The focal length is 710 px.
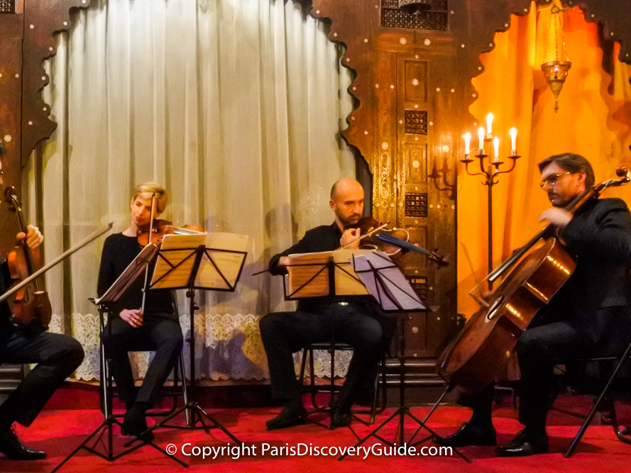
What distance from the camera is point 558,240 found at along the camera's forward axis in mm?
3469

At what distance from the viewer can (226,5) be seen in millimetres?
5089

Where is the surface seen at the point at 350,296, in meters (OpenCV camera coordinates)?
(0.21, 0.36, 4.37)

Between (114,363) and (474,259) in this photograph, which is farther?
(474,259)

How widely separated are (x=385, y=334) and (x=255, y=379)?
1119 mm

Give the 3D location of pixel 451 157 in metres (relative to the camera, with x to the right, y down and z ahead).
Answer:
(0.98, -0.57, 5.14)

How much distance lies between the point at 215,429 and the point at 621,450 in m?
2.16

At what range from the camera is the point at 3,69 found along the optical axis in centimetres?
474

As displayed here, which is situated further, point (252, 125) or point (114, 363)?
point (252, 125)

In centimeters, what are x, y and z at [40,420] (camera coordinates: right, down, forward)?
(-169, 113, 436)

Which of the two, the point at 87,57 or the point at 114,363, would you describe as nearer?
the point at 114,363

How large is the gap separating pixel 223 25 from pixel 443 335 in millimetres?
2705

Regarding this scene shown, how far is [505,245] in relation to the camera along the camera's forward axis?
5.31 meters

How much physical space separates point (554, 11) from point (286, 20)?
6.57 feet

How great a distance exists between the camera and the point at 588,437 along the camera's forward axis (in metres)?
3.88

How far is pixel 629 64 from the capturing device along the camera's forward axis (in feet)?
17.5

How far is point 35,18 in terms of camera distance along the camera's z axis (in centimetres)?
480

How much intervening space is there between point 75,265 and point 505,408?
10.00 ft

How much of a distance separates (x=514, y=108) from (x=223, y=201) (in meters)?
2.29

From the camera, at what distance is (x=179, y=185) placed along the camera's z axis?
499cm

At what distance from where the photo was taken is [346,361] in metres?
5.06
